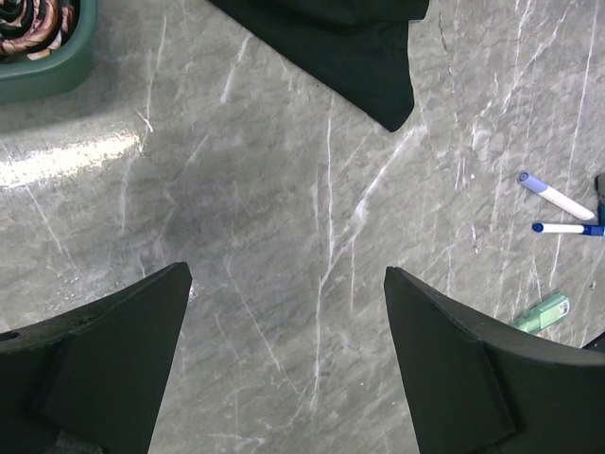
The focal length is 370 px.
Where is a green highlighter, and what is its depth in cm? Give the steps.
Pixel: (546, 312)
Endpoints: (536, 306), (549, 325)
Size in the image = √((549 - 536)² + (325 - 306)²) = 23 px
Actual size ≈ 2.5 cm
Distance = focal length · actual size / size in the image = 370 · 2.5 / 23 = 40.2 cm
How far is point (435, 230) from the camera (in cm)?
32.6
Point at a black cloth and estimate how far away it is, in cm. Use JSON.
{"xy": [350, 43], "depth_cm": 25.6}
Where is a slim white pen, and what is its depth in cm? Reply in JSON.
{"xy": [526, 180], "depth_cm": 35.3}
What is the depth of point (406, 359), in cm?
12.1
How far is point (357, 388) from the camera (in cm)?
31.6
